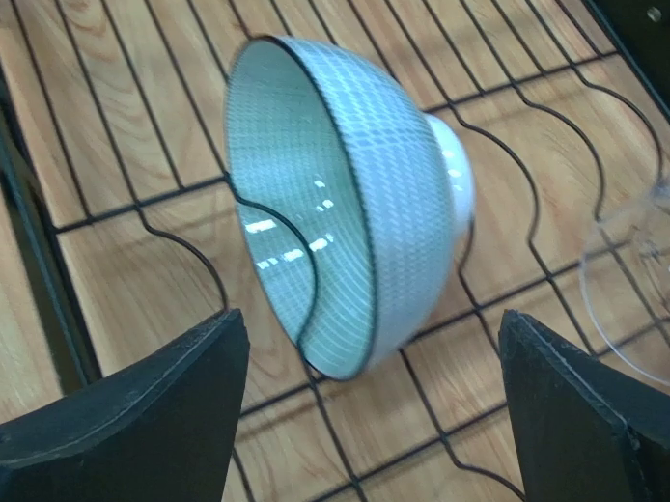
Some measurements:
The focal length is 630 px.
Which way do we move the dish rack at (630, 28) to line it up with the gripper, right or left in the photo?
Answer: left
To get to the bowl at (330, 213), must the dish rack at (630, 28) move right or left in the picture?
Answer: left
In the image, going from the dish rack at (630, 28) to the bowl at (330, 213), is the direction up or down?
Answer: down
